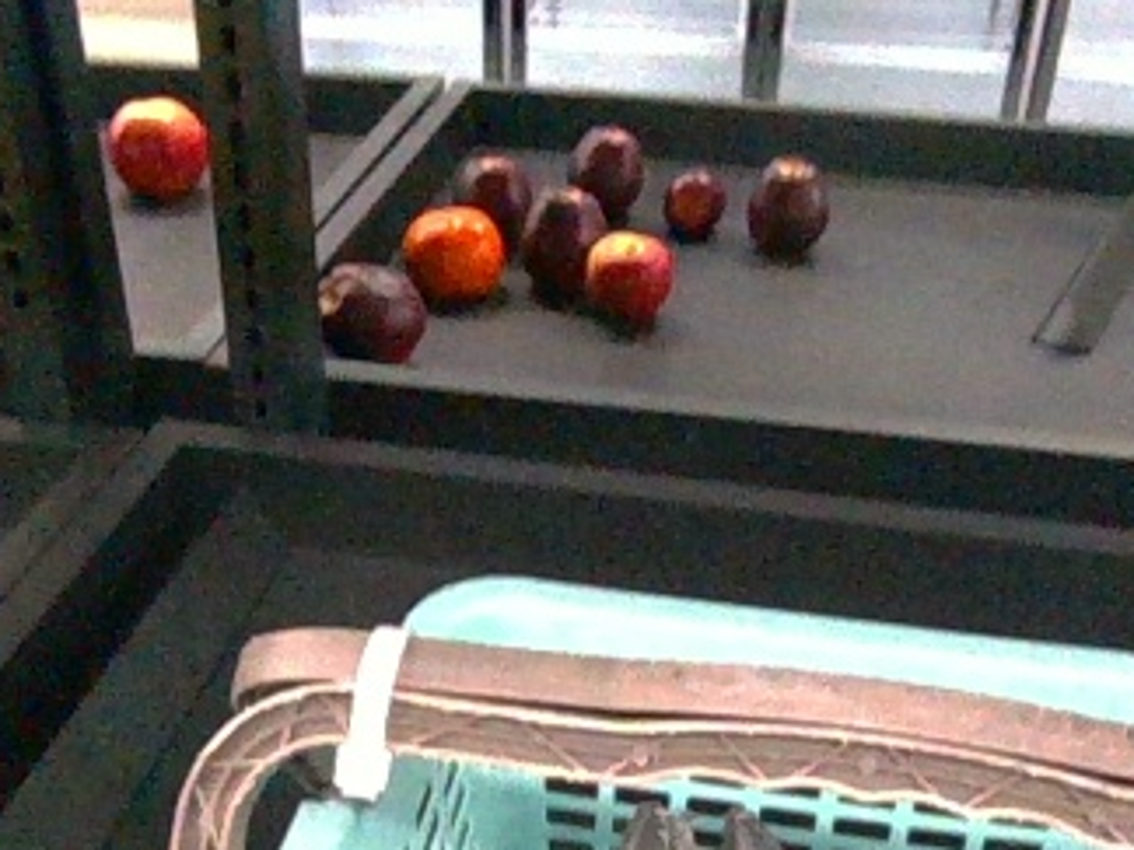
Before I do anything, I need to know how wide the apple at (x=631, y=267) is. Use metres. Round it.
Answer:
The apple at (x=631, y=267): about 0.07 m.
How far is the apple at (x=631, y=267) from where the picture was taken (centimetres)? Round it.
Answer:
Its depth is about 116 cm.
